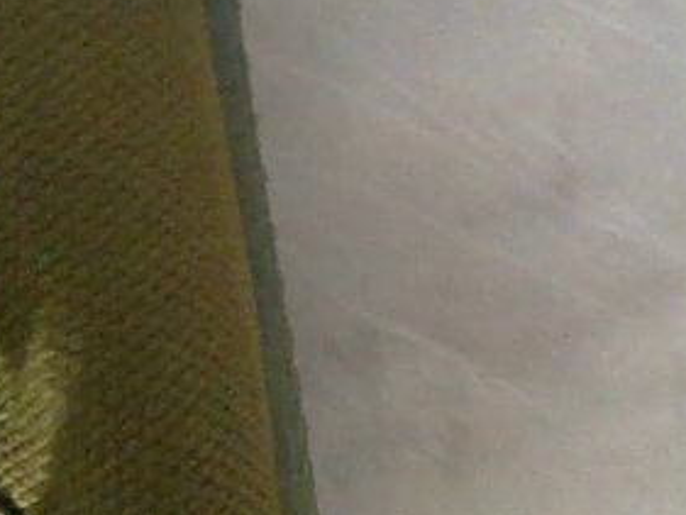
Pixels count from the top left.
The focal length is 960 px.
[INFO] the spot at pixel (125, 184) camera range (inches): 3.5
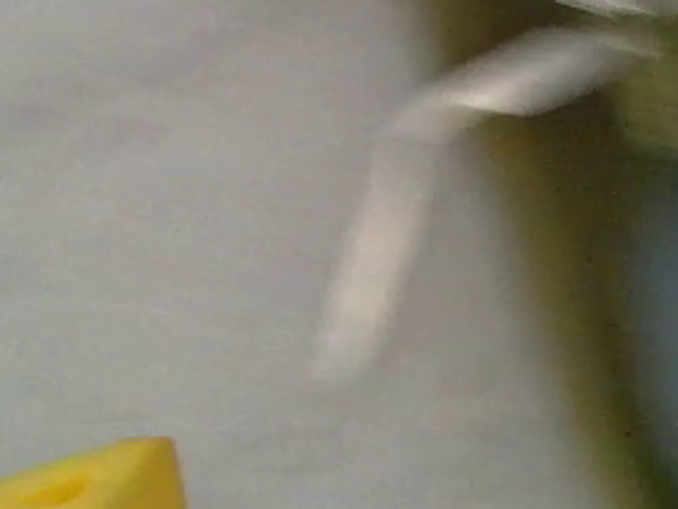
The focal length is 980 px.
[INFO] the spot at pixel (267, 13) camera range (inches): 10.1
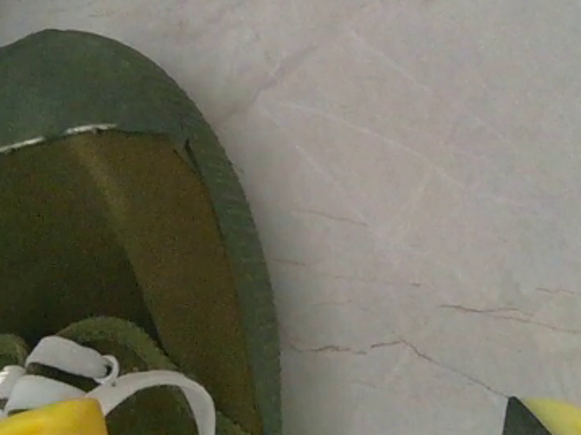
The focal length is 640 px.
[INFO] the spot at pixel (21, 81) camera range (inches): 7.6
